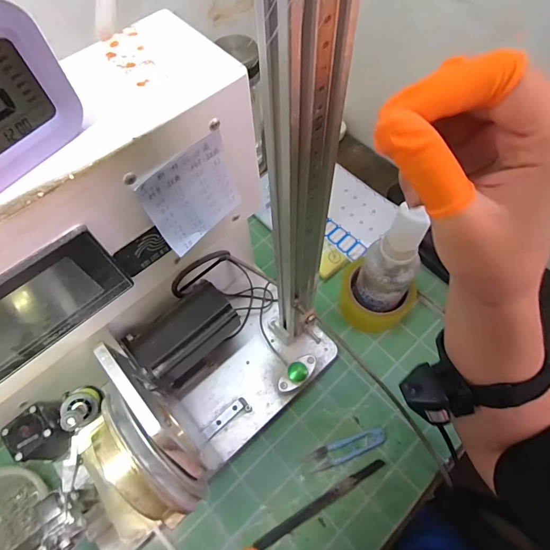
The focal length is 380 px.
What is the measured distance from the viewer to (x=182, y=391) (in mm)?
469

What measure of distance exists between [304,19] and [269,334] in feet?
1.333

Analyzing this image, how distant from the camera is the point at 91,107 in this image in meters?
0.238

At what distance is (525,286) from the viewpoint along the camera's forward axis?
21.5cm

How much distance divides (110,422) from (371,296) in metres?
0.327

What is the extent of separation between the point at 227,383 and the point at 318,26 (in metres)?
0.414

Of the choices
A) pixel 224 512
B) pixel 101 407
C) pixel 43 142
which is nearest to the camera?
pixel 43 142

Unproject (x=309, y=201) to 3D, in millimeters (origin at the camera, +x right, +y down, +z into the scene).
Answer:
(22, -48, 245)

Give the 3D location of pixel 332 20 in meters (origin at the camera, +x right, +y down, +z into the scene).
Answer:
(0.023, -0.100, 0.148)

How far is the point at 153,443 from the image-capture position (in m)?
0.279

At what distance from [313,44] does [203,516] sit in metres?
0.472

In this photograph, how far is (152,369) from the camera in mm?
386

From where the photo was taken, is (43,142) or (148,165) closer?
(43,142)

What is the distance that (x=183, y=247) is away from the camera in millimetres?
305

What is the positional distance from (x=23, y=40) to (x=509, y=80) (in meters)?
0.220

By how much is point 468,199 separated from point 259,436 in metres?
0.397

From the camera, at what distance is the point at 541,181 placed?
0.553ft

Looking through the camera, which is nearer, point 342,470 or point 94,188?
point 94,188

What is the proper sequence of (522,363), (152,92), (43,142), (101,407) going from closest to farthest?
1. (43,142)
2. (152,92)
3. (522,363)
4. (101,407)

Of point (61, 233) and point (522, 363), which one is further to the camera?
point (522, 363)

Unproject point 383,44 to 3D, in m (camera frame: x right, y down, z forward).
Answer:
(0.141, -0.301, 0.492)

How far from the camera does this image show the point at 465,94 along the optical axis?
0.156 m

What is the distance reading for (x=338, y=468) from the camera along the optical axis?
0.447 m
